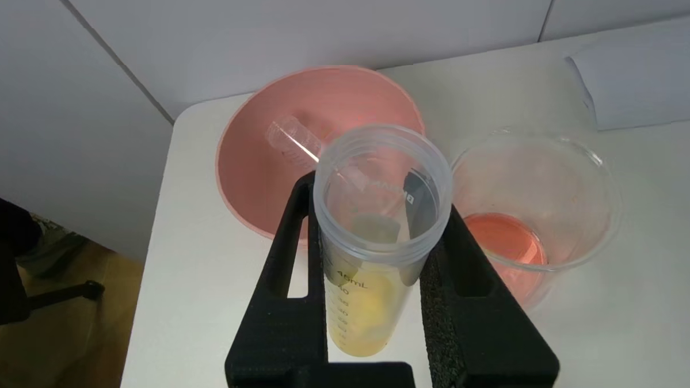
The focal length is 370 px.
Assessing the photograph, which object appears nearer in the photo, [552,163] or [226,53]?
[552,163]

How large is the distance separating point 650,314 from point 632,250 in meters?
0.044

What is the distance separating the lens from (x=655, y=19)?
1.169ft

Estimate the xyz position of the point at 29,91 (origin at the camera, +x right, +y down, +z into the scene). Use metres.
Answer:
(-0.332, -0.107, 0.378)

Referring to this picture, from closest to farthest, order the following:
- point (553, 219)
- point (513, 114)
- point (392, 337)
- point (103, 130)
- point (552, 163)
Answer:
point (552, 163)
point (553, 219)
point (392, 337)
point (513, 114)
point (103, 130)

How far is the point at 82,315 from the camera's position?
1.172 metres

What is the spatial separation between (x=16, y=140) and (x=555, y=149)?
58.8cm

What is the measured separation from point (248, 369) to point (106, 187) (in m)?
0.629

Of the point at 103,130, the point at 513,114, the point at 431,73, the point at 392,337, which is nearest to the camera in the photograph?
the point at 392,337

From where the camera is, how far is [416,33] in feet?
1.155

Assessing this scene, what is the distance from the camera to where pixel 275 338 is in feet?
0.227

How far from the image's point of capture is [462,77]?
14.30 inches

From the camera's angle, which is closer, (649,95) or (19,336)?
(649,95)

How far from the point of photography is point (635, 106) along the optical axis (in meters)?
0.313

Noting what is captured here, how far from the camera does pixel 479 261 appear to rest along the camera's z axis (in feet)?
0.285

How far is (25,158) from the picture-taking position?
492 millimetres

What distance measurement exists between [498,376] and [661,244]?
0.280 m

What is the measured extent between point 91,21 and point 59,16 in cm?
2.4

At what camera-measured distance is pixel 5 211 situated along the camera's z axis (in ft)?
3.311

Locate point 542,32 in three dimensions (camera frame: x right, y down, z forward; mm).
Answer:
(191, -156, 362)

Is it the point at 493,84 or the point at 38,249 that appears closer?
the point at 493,84

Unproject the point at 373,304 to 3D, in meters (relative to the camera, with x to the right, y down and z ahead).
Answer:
(0.008, 0.033, 0.111)

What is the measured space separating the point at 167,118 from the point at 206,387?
0.981 ft
